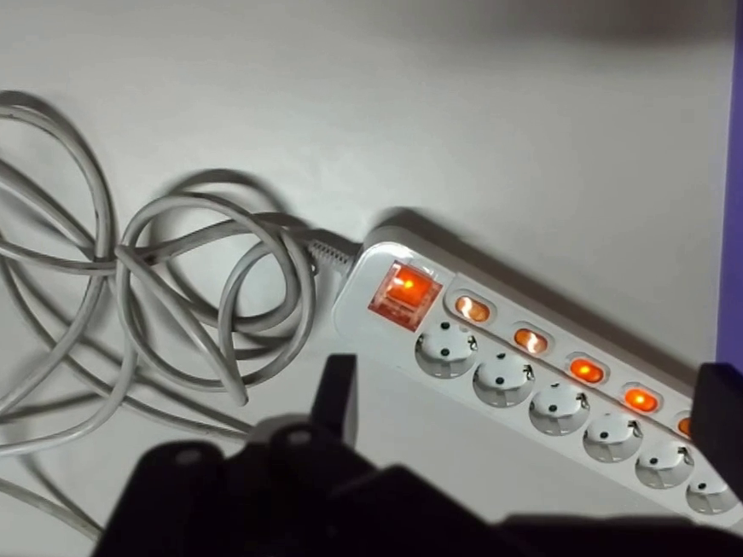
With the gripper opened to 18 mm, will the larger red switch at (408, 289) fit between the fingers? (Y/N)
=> N
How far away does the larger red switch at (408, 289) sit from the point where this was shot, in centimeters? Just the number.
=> 37.7
